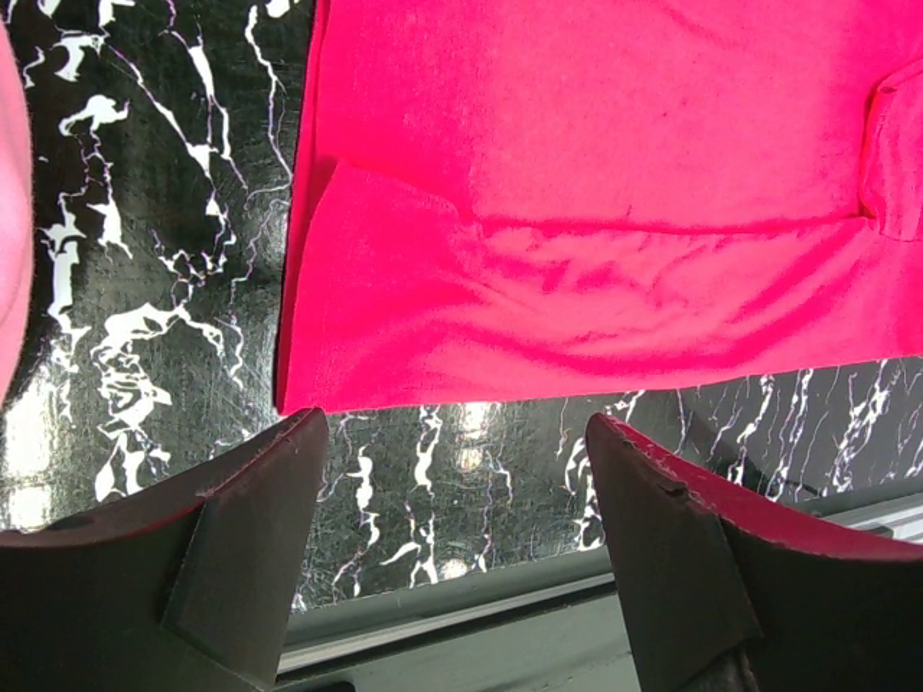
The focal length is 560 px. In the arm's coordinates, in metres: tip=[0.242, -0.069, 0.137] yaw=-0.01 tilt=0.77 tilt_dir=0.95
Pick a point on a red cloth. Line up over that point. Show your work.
Red cloth: at (592, 195)
Going straight down, the gripper lands at: (331, 333)
Error right in the picture ≈ 0.150 m
Error up in the picture ≈ 0.062 m
Picture right, in the arm's axes = (cos(yaw), sin(yaw)) = (cos(-0.01), sin(-0.01)) = (1.000, -0.010)
Picture up, in the arm's axes = (-sin(yaw), cos(yaw)) = (0.010, 1.000)
Move = error right × picture right + error up × picture up = 0.150 × (1.000, -0.010) + 0.062 × (0.010, 1.000) = (0.151, 0.060) m
New position = tip + move = (0.242, -0.069) + (0.151, 0.060) = (0.393, -0.009) m
Length of the move = √(0.151² + 0.060²) = 0.162 m
Lined up to begin with (within 0.02 m)? 0.162 ≥ 0.02, so no
